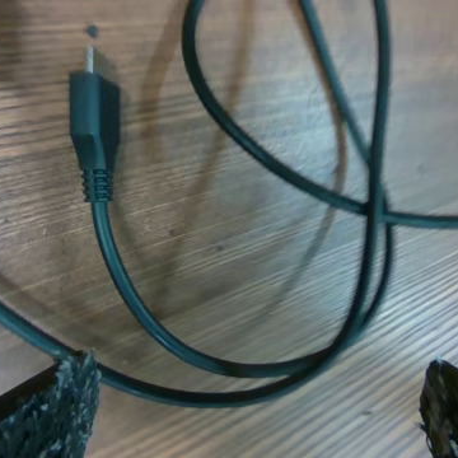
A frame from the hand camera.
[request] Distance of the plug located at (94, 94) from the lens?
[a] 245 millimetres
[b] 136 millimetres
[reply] b
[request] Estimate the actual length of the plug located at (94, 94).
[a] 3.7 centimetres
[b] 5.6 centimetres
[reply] b
